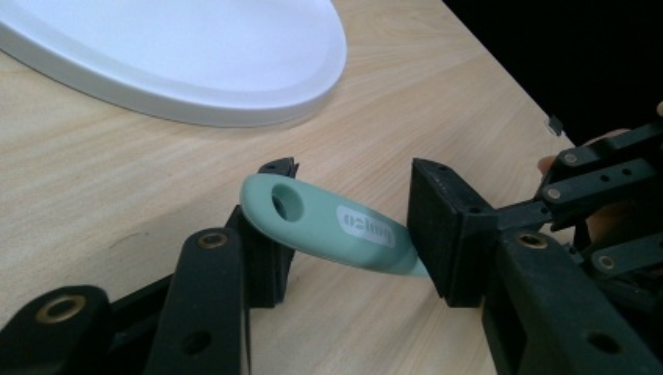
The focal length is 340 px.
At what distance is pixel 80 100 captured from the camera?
125mm

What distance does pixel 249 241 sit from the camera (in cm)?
8.1

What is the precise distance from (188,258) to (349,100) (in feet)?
0.566

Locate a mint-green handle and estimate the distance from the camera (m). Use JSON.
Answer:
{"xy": [336, 230], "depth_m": 0.086}

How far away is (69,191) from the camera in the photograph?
0.108 meters

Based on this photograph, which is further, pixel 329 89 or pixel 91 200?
pixel 329 89

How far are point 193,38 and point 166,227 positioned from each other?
0.093m

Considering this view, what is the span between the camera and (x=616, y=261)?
127mm

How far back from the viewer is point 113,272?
0.103 metres

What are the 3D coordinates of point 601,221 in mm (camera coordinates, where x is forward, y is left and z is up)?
(168, -134, -17)

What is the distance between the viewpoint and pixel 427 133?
251 mm

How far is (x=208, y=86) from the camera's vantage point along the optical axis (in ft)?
0.484

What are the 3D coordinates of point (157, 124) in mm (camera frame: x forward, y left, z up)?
(137, 71, 26)

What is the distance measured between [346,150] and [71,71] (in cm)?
12.6

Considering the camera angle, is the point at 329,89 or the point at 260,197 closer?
the point at 260,197

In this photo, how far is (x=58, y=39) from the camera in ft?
0.393

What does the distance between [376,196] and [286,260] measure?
10.1cm

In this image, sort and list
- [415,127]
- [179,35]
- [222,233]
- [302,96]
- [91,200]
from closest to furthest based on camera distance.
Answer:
1. [222,233]
2. [91,200]
3. [179,35]
4. [302,96]
5. [415,127]
